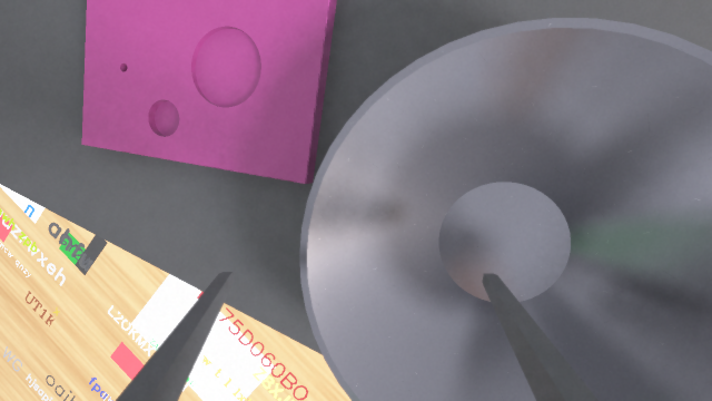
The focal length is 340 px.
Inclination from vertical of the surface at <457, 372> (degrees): 46 deg
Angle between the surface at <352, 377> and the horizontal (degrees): 47 deg
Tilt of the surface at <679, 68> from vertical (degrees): 43 deg
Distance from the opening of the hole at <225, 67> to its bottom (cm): 0.3 centimeters
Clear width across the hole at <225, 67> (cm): 4.0 centimeters
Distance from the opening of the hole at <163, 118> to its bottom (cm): 0.5 centimeters
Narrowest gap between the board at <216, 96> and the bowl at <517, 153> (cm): 4.1 centimeters
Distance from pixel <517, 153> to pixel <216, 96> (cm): 15.3 centimeters
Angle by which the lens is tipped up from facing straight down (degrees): 14 deg
